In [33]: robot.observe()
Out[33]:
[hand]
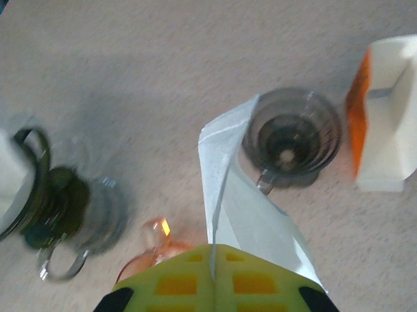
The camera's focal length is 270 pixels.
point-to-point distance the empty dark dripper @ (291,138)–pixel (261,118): 6 cm
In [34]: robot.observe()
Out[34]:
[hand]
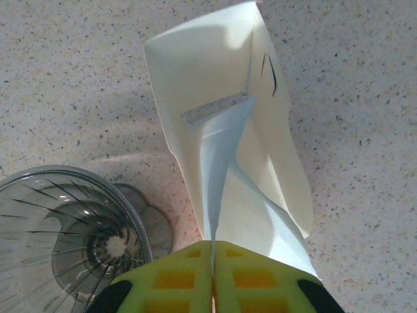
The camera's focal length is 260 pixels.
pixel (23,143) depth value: 22 cm
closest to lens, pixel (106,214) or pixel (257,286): pixel (257,286)
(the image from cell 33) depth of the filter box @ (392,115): 34 cm
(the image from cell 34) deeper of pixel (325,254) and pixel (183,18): pixel (183,18)
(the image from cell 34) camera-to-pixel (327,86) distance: 21 cm
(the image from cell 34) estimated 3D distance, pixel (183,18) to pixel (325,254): 23 cm
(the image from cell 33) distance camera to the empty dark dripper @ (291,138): 35 cm
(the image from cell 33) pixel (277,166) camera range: 35 cm
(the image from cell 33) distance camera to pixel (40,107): 50 cm
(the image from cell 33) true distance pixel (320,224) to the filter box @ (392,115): 17 cm
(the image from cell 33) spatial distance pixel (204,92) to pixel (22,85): 38 cm
